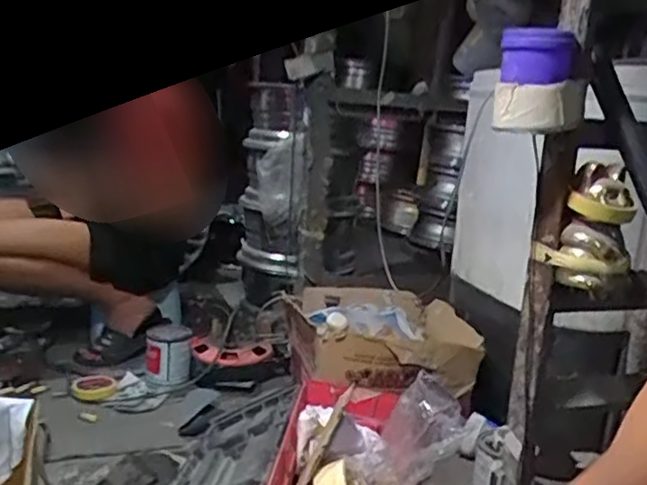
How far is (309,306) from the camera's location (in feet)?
5.118

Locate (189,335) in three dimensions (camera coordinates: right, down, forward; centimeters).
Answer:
(-32.1, 22.3, 154.3)

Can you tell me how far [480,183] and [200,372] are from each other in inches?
30.66

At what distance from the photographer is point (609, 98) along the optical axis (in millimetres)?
791

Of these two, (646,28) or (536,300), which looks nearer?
(536,300)

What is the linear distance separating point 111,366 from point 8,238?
1.356ft

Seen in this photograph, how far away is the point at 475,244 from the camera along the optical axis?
1.436 metres

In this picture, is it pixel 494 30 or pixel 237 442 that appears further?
pixel 494 30

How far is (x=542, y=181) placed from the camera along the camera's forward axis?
0.788 metres

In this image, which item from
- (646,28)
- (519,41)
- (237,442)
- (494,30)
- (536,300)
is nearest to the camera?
(519,41)

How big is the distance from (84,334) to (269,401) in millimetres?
873

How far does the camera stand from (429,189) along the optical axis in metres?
2.531

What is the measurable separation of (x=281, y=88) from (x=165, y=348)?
2.279 feet

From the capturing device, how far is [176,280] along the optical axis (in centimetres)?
208.8

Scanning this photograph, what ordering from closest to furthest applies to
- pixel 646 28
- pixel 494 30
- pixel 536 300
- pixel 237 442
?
pixel 536 300 < pixel 237 442 < pixel 646 28 < pixel 494 30

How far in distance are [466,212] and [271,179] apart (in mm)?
566

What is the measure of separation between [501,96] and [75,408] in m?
1.163

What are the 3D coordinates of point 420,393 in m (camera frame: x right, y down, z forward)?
(0.132, 0.204, 0.872)

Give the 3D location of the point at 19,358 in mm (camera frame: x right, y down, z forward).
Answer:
(-773, 295, 1643)

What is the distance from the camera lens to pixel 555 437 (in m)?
1.208

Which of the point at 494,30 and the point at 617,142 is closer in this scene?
the point at 617,142

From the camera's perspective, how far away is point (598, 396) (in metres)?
0.886

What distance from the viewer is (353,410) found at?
1.189m
